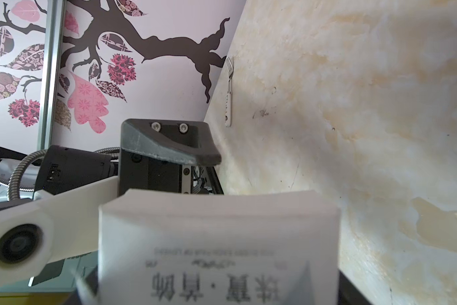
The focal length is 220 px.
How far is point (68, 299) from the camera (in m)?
0.063
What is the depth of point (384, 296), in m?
0.180
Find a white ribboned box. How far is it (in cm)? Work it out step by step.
Pixel: (197, 274)
Opposite edges: (98, 259), (337, 260)
Size in pixels = sqrt((337 - 98)^2 + (260 - 259)^2) = 239 px
Real size: about 6.8 cm
Depth = focal length * real size / size in pixels = 220 * 6.8 / 239 = 6.3 cm
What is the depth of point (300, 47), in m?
0.347
